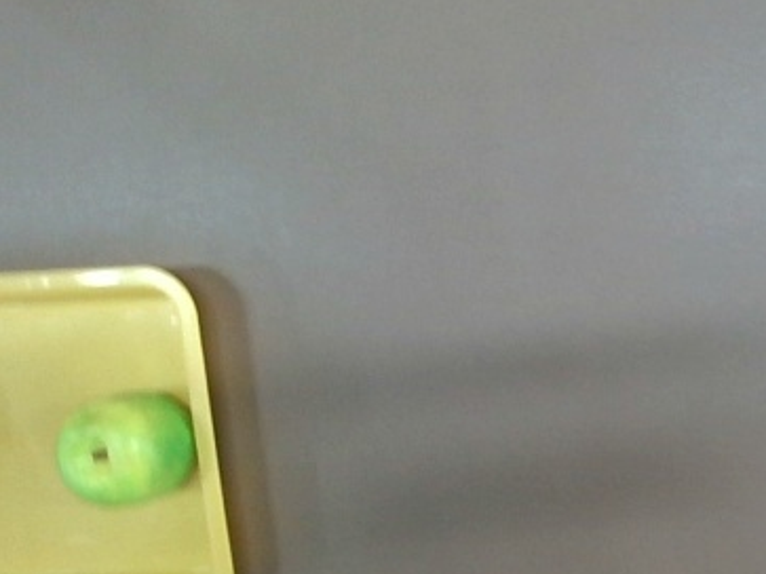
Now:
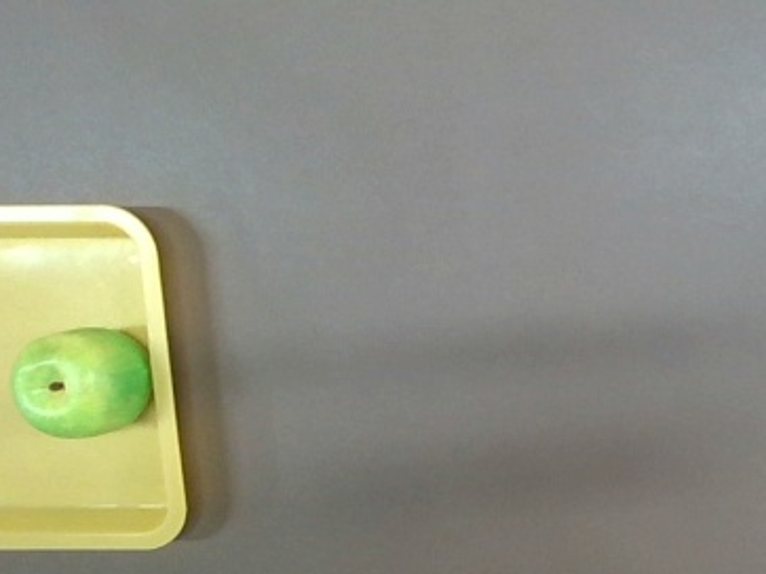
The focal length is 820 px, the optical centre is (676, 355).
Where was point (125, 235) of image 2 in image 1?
[165, 296]
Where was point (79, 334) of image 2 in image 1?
[121, 400]
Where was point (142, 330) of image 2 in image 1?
[184, 392]
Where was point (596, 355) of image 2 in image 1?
[650, 400]
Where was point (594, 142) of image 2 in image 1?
[639, 178]
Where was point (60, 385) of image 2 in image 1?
[103, 453]
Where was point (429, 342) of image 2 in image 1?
[476, 393]
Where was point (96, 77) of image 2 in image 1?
[131, 137]
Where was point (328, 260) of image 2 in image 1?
[369, 312]
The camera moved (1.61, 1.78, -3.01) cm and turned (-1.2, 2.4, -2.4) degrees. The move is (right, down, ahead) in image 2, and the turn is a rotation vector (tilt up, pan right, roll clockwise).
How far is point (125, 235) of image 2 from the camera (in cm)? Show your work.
Same point in image 1: (165, 296)
Lens distortion: small
With the camera's turn undone = (165, 296) rotated by (1.2, -2.4, 2.4) degrees = (118, 254)
Parallax in y = 254 − 235 = 19 px
Pixels from centre = 254 − 355 = -101 px
Depth = (focal length × move down − pixels from centre × move ahead) ÷ parallax = (820 × 1.78 − (-101) × (-3.01)) ÷ 19 = (1459.6 − 304.01) ÷ 19 = 1155.59 ÷ 19 = 60.8 cm
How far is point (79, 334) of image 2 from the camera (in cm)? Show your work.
Same point in image 1: (121, 400)
Lens distortion: too large to triangulate
Depth by eye ≈ 57.7 cm
